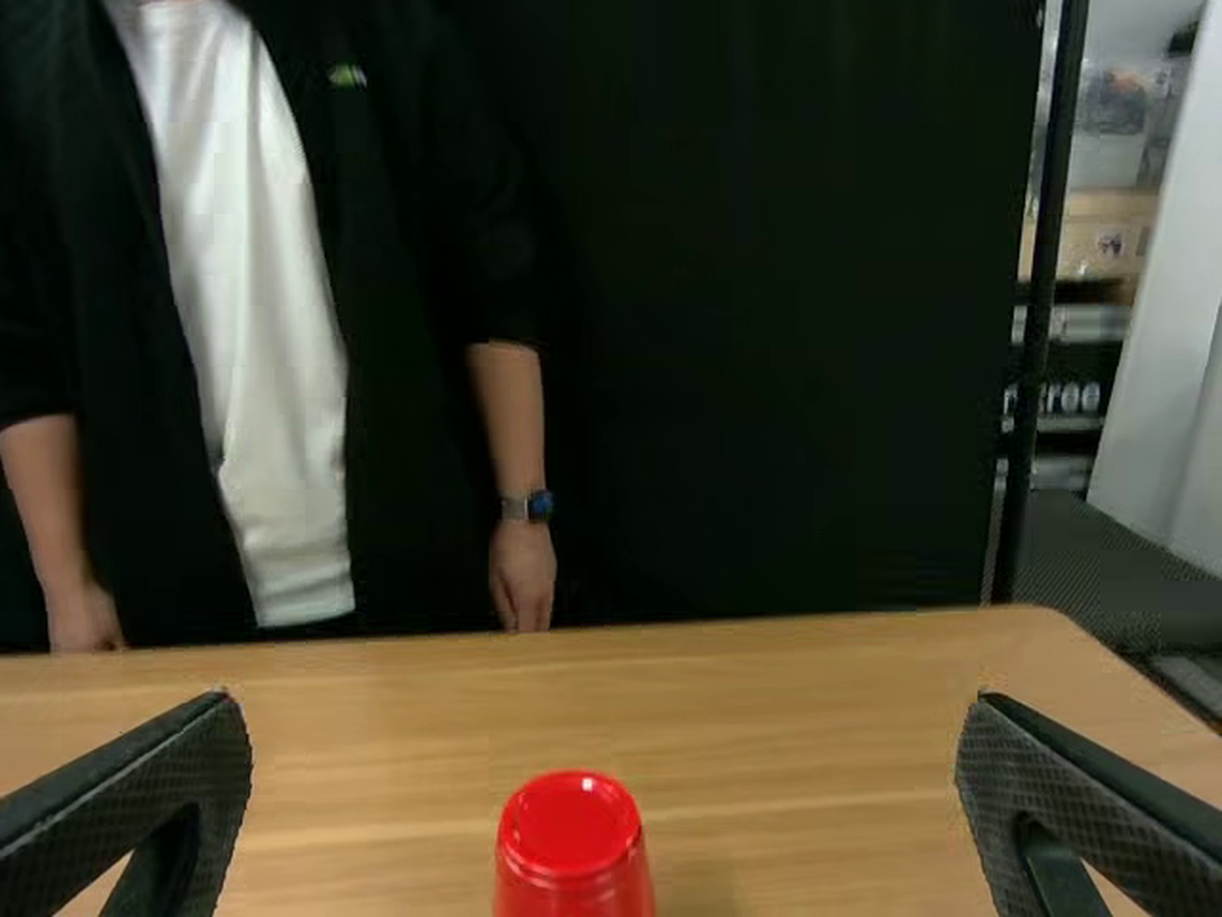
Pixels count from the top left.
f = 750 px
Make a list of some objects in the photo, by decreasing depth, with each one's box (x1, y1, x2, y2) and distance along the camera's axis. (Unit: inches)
1. cardboard box: [1020, 191, 1157, 281]; 83.5 in
2. black curtain: [447, 0, 1043, 621]; 30.5 in
3. black metal pole: [993, 0, 1088, 604]; 30.4 in
4. wrist watch: [500, 489, 554, 523]; 28.3 in
5. red plastic cup: [495, 772, 655, 917]; 12.3 in

